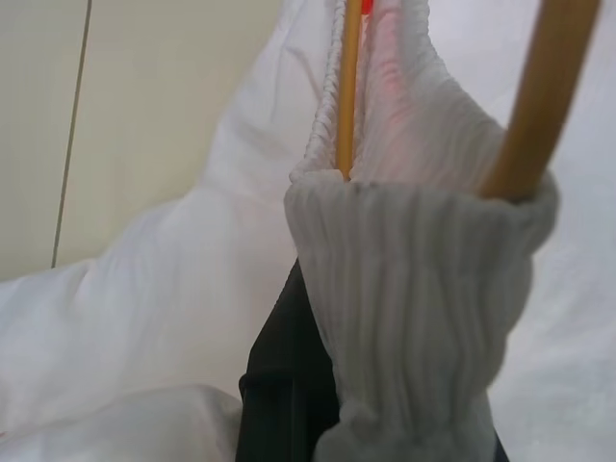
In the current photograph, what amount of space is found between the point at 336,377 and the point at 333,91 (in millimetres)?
77

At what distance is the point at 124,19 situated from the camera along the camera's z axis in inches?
10.73

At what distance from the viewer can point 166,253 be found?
0.22 m

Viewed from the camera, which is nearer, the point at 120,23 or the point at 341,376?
the point at 341,376

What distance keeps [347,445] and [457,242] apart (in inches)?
1.51

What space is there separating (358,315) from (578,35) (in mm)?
70

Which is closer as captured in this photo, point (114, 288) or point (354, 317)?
point (354, 317)

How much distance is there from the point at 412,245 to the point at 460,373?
23 millimetres

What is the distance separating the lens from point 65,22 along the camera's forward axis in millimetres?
284

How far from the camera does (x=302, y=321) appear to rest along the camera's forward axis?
68mm

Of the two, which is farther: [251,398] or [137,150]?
[137,150]

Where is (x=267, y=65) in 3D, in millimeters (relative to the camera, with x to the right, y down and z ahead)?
(-26, -105, 237)

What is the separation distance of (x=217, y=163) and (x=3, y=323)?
0.520ft

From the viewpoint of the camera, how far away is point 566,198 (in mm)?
182

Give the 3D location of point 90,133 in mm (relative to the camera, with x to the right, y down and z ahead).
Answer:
(-149, -68, 257)

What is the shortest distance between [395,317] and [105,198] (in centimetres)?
23.4

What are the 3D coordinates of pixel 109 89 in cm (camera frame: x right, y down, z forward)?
(-13.8, -10.0, 26.2)

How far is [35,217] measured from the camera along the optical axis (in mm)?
250

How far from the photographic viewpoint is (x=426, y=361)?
6.2 centimetres

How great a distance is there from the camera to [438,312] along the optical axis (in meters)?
0.06

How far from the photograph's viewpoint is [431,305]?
0.06 meters
